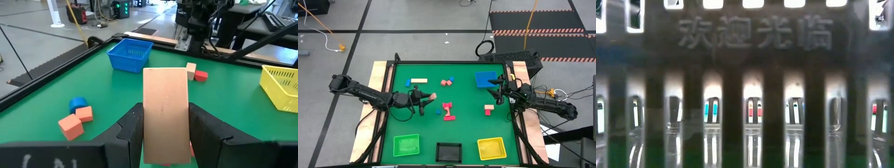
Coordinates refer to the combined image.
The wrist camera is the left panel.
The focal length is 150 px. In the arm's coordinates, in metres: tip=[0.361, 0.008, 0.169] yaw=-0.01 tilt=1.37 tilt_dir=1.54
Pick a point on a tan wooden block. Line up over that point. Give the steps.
Tan wooden block: at (165, 112)
Where the gripper would land: (164, 111)
Error right in the picture ≈ -0.001 m
Error up in the picture ≈ -0.009 m
Picture right, in the arm's axes = (cos(yaw), sin(yaw)) = (cos(-0.01), sin(-0.01)) = (1.000, -0.010)
Picture up, in the arm's axes = (-sin(yaw), cos(yaw)) = (0.010, 1.000)
Move = error right × picture right + error up × picture up = -0.001 × (1.000, -0.010) + (-0.009) × (0.010, 1.000) = (-0.001, -0.009) m
New position = tip + move = (0.361, 0.008) + (-0.001, -0.009) = (0.360, -0.001) m
Length of the move = √((-0.001)² + (-0.009)²) = 0.009 m
Lined up already (within 0.02 m)? 0.009 < 0.02, so yes
